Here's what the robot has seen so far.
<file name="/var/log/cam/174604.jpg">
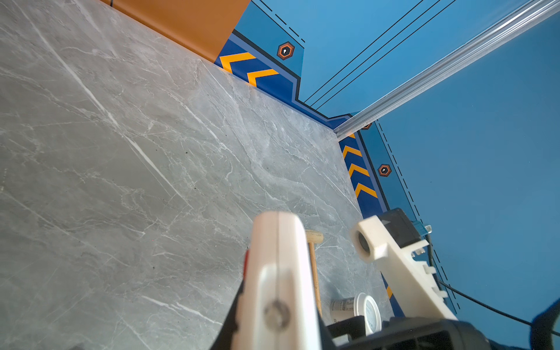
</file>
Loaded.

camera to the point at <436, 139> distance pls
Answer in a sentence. The point at <436, 139> sits about 0.63 metres away.
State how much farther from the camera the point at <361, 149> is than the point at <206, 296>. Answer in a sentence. The point at <361, 149> is 0.54 metres farther back.
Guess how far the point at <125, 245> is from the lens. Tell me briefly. Somewhere near 0.23 metres.
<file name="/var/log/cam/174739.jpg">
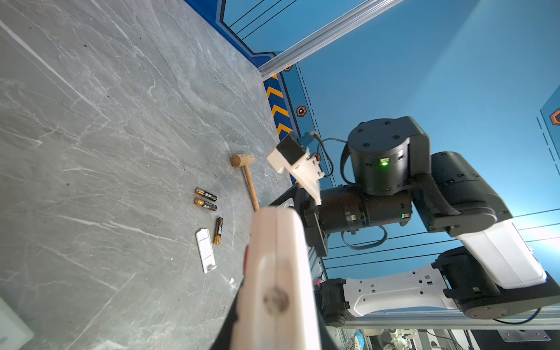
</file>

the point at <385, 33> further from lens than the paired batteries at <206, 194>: yes
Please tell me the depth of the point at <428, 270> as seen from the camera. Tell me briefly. 0.39 metres or so.
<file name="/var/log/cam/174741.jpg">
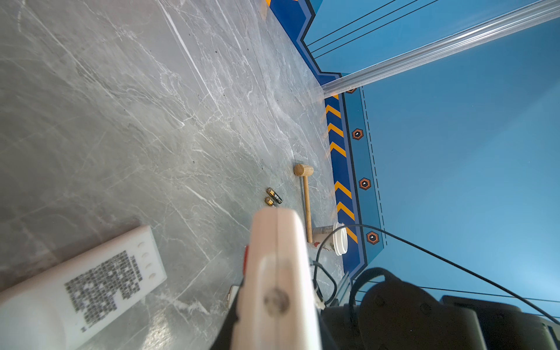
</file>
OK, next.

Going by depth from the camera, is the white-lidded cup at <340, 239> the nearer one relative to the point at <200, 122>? no
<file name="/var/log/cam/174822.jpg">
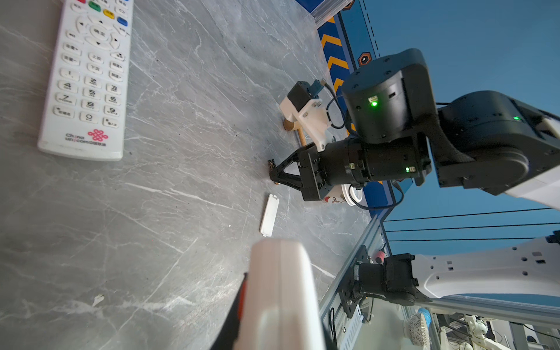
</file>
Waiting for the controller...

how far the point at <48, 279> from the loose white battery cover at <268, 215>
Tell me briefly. roughly 0.23 metres
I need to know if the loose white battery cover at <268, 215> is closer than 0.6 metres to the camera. yes
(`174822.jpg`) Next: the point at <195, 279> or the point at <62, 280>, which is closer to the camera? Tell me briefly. The point at <62, 280>.
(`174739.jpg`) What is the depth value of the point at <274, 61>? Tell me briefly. About 0.83 metres from the camera.
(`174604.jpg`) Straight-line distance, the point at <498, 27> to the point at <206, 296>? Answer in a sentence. That's roughly 0.92 metres.
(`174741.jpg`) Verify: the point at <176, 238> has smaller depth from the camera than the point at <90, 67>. no
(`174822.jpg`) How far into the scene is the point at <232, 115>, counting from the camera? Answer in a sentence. The camera is 0.31 metres from the point at <232, 115>.
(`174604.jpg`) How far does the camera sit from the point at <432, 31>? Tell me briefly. Estimated at 0.53 metres.
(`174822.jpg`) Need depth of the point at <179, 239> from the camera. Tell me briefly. 0.21 metres from the camera.
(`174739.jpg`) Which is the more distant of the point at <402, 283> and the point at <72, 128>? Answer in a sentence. I think the point at <402, 283>.
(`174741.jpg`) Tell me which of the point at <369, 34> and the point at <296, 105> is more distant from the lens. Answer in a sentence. The point at <369, 34>, it's more distant.
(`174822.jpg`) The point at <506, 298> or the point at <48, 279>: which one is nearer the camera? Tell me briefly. The point at <48, 279>, I think.
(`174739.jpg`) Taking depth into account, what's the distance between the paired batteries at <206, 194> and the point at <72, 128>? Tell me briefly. ~0.18 metres
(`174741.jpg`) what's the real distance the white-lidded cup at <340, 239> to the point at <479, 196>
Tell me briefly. approx 0.53 metres
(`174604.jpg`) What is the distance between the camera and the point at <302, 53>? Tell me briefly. Roughly 0.52 metres.
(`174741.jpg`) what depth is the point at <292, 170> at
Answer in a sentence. It's 0.46 metres away.
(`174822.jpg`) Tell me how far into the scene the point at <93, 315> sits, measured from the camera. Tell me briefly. 0.15 metres from the camera.
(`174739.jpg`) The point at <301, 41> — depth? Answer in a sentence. That's 0.78 metres.
